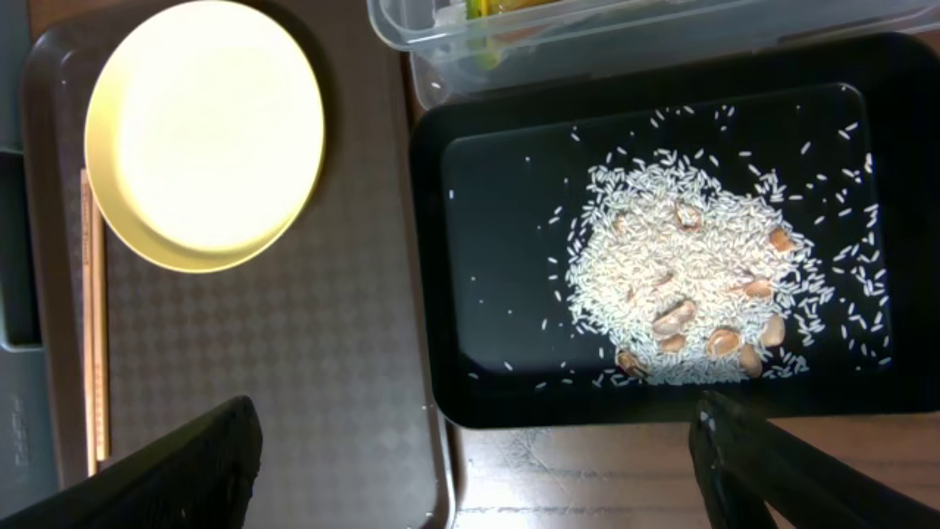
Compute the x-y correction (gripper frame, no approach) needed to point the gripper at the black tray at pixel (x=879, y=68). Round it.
22 cm to the right, 6 cm up
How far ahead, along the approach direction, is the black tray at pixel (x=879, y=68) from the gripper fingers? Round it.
Approximately 20 cm
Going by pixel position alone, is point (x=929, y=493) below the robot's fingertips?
Yes
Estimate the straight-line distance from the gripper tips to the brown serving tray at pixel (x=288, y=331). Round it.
Approximately 27 cm
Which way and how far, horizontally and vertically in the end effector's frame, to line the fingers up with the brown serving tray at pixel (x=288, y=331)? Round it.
12 cm to the left, 11 cm down
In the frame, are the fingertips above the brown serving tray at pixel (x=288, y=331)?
No
